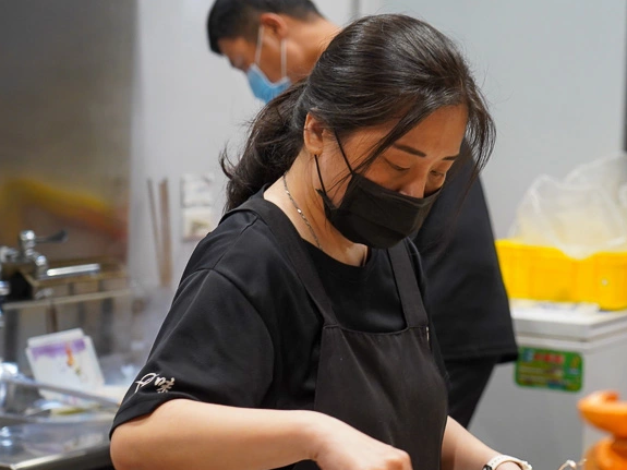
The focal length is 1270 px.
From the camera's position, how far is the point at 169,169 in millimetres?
3738

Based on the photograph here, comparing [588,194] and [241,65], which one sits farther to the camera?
[588,194]

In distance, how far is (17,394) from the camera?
9.52 ft

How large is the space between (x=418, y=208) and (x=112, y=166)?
2.14 metres

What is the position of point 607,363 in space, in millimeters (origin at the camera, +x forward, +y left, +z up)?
(3475, -812, -355)

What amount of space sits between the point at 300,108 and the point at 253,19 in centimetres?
146

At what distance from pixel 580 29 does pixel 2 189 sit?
6.08ft

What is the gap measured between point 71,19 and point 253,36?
604 millimetres

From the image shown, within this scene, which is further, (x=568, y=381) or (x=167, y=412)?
(x=568, y=381)

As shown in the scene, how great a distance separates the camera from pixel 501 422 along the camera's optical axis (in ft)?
11.6

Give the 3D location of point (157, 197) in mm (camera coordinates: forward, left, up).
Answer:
(3710, 453, 109)

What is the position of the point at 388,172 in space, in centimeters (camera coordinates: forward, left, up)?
(150, -9, 7)

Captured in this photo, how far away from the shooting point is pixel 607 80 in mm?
3910

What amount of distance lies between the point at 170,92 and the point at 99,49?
0.31m

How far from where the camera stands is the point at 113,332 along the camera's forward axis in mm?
3486

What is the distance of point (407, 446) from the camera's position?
5.12 feet

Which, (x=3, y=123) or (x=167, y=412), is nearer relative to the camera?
(x=167, y=412)

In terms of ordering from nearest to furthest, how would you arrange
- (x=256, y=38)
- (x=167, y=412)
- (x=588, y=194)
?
(x=167, y=412)
(x=256, y=38)
(x=588, y=194)

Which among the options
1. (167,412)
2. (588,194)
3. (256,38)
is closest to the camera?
(167,412)

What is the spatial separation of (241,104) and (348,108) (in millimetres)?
2493

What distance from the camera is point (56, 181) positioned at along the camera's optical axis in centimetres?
337

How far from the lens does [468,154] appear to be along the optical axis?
66.0 inches

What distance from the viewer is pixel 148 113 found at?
12.0 ft
